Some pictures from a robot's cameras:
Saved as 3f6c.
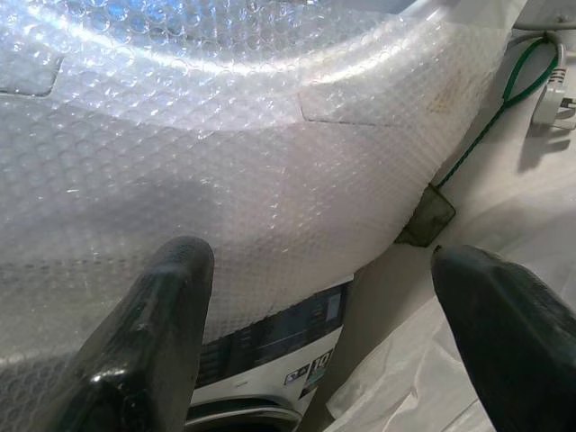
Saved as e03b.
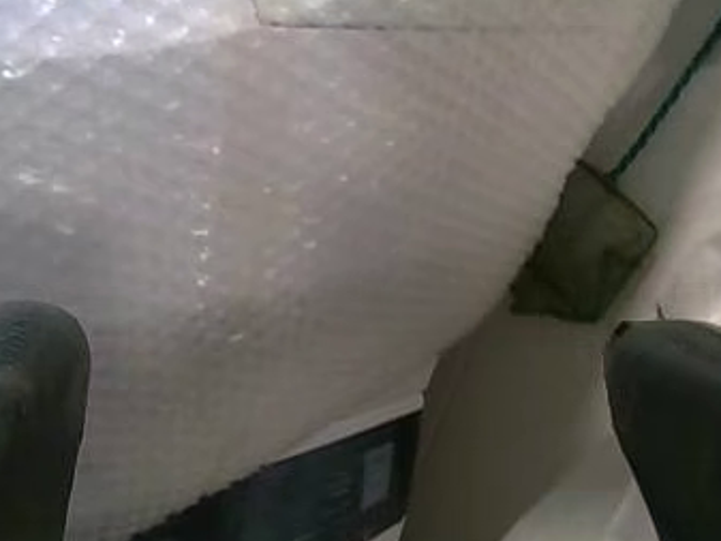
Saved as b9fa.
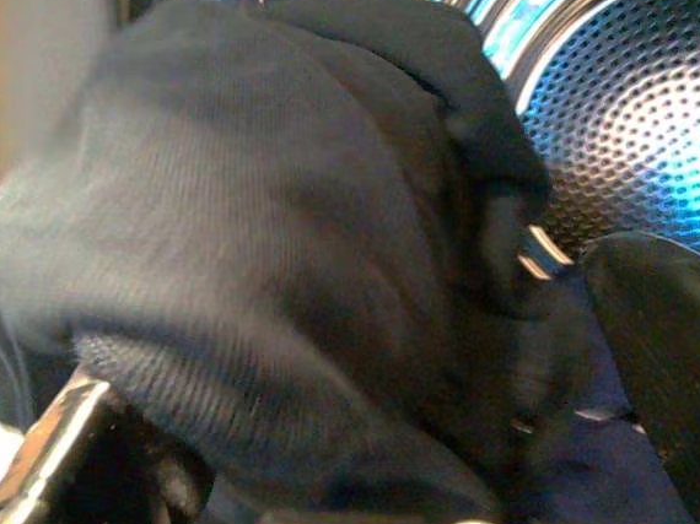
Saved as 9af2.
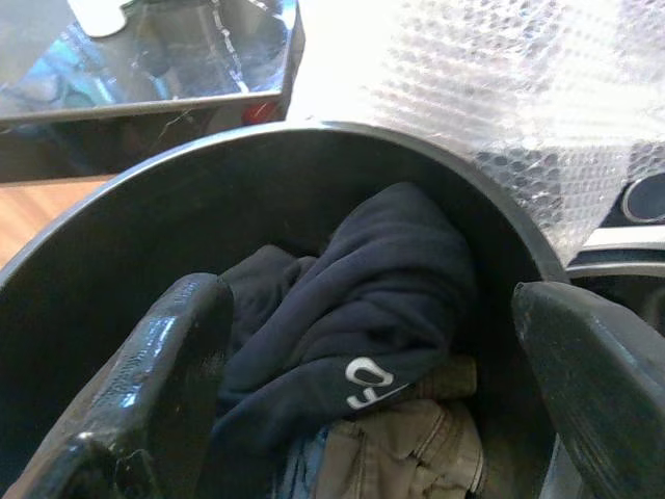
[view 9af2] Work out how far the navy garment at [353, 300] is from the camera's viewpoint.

roughly 24.5 centimeters

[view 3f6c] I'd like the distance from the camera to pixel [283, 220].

roughly 28.4 centimeters

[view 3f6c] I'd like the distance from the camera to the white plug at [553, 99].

roughly 36.3 centimeters

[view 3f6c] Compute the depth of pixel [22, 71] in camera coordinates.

roughly 16.2 centimeters

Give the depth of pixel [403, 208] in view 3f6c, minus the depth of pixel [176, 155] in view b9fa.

33.6 centimeters

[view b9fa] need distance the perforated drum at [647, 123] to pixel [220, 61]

roughly 54.0 centimeters

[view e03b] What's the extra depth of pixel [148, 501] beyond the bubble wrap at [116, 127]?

roughly 10.9 centimeters

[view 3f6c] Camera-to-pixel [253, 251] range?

roughly 28.9 centimeters

